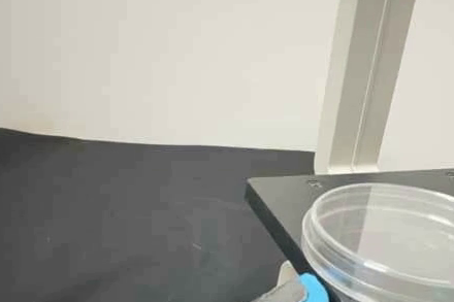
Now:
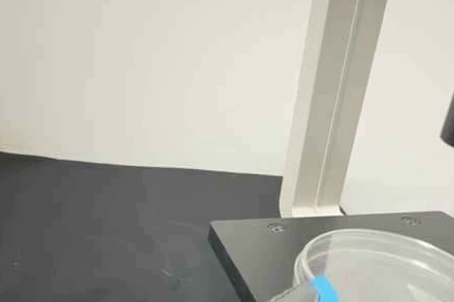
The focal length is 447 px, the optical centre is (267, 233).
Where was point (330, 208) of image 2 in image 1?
[367, 167]
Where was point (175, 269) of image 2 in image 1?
[205, 243]
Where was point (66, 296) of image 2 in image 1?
[100, 269]
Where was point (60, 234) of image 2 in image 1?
[90, 211]
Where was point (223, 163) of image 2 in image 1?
[247, 138]
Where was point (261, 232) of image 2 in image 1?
[299, 190]
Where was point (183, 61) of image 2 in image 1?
[204, 34]
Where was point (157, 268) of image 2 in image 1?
[187, 242]
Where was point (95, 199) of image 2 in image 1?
[122, 177]
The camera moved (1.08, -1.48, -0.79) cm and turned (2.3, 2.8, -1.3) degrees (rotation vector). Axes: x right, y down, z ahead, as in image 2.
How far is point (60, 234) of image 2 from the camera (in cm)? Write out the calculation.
In image 1: (90, 211)
Lens distortion: small
With the camera's turn undone = (90, 211) rotated by (-2.3, -2.8, 1.3) degrees = (65, 224)
Parallax in y = 224 - 234 = -10 px
Pixels from centre = 224 - 233 = -9 px
Depth = (focal length * move down - pixels from centre * move ahead) / parallax = (447 * (-1.48) - (-9) * (-0.79)) / (-10) = (-661.56 - 7.11) / (-10) = -668.67 / (-10) = 66.9 cm
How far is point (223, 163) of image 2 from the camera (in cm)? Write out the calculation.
In image 1: (247, 138)
Lens distortion: small
With the camera's turn undone = (247, 138) rotated by (-2.3, -2.8, 1.3) degrees = (227, 156)
Parallax in y = 156 - 163 = -7 px, too small to triangulate
Depth: about 100.7 cm
